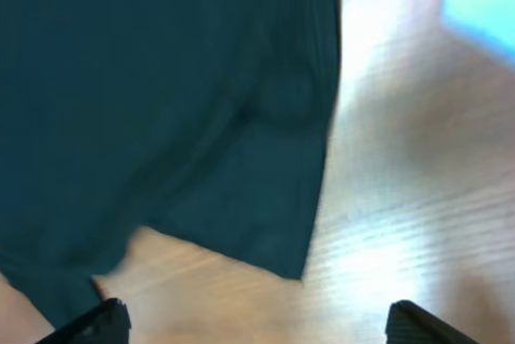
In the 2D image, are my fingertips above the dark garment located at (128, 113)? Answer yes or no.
no

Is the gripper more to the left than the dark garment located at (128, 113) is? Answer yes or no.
no

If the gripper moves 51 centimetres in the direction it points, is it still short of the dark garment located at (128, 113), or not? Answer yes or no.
no

